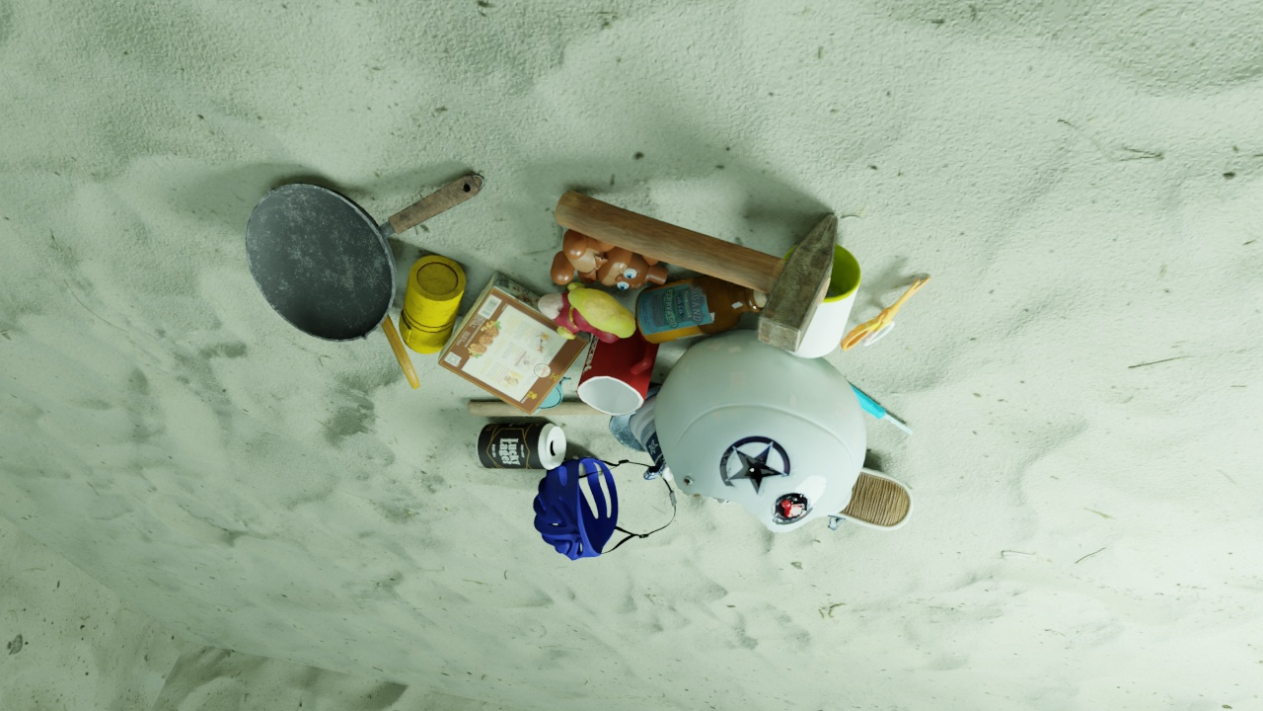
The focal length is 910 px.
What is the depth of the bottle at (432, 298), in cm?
117.5
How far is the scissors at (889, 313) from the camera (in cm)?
100.4
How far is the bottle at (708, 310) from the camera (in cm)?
103.6
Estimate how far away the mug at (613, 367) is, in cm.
113.6
